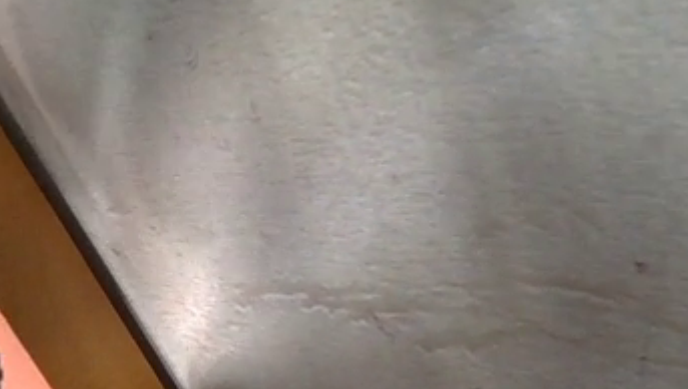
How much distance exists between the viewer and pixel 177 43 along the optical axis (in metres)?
0.10

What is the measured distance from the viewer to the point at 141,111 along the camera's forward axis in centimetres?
11.4

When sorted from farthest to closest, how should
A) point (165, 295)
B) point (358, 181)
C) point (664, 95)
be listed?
point (165, 295), point (358, 181), point (664, 95)

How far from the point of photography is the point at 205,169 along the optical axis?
0.11m

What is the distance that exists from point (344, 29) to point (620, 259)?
3.4 centimetres

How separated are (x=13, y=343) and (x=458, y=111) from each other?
9.0cm

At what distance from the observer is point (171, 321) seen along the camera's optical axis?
13.6 centimetres

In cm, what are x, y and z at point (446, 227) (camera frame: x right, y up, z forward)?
(1.0, -0.4, 9.2)

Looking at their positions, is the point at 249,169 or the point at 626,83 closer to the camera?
the point at 626,83

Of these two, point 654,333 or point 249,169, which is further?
point 249,169

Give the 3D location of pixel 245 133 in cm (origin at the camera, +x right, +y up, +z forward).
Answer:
(-1.2, 0.7, 10.4)

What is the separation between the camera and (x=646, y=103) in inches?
2.90

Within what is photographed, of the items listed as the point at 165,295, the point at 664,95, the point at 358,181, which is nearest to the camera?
the point at 664,95

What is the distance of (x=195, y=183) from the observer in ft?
0.38

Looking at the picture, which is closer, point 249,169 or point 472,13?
point 472,13

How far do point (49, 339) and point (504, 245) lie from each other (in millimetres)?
85

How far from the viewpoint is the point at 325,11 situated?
0.289ft

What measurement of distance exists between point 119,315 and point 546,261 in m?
0.09

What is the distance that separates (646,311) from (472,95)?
0.084 feet

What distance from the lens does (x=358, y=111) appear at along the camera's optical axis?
9.2cm

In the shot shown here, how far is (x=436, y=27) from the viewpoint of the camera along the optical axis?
0.08 m

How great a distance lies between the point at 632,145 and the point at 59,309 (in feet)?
0.33

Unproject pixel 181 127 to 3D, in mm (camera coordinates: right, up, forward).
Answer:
(-21, 8, 111)
